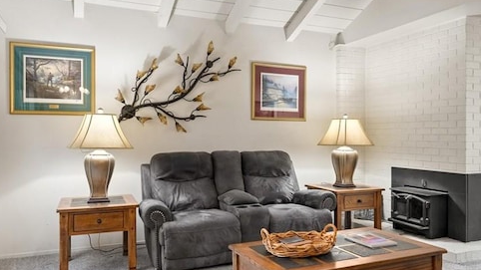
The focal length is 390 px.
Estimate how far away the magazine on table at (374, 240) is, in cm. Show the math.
Opposite edges: (348, 234), (392, 247)
Physical span ~ 29.8 cm
Span in the image = sqrt((392 - 348)**2 + (247 - 234)**2) = 46 px
Distance from the camera = focal length * physical span / span in the image = 390 * 29.8 / 46 = 252.7 cm
